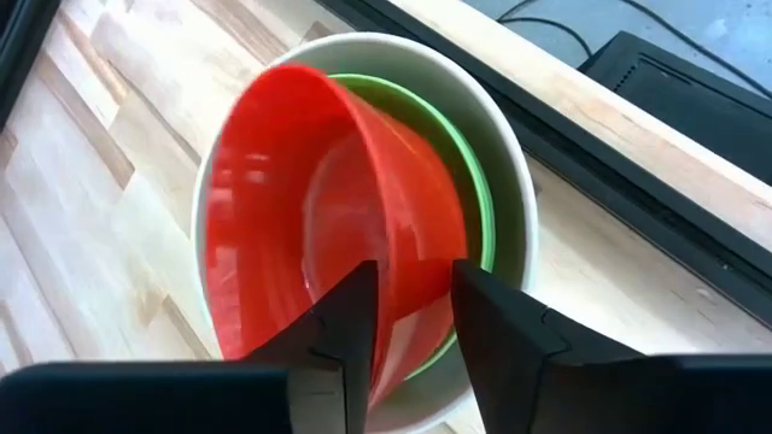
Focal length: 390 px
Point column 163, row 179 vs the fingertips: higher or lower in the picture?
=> higher
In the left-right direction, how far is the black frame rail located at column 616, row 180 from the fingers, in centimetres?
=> right 8.3
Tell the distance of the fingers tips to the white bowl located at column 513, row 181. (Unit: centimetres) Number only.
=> 4.2
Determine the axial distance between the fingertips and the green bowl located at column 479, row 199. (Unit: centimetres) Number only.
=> 2.5
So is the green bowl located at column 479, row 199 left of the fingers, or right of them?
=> right
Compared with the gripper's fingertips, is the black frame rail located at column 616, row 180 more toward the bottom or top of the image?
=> top
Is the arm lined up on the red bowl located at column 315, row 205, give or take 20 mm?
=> no
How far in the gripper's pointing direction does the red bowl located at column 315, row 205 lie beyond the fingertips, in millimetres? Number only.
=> 68
